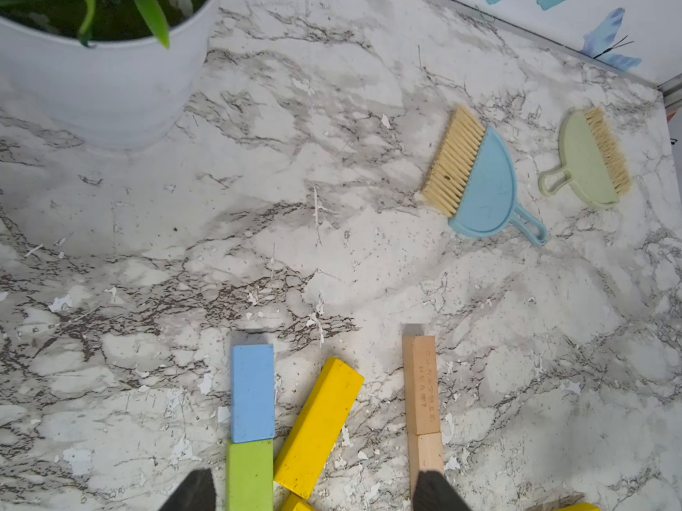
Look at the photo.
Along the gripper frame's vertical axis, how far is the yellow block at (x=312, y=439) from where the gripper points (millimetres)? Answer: down 114 mm
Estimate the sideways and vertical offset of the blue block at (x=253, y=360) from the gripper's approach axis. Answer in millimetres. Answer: left 40 mm, down 62 mm
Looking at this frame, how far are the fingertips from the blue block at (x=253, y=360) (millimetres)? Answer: 150 mm
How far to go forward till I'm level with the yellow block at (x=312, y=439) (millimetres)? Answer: 113 mm
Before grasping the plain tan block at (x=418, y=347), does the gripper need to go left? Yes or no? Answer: no
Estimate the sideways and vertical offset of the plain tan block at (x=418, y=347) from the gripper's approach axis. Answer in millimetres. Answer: right 90 mm, down 86 mm
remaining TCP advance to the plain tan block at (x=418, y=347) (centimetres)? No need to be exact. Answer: 18 cm
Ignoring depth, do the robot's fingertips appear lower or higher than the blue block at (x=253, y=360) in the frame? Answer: lower
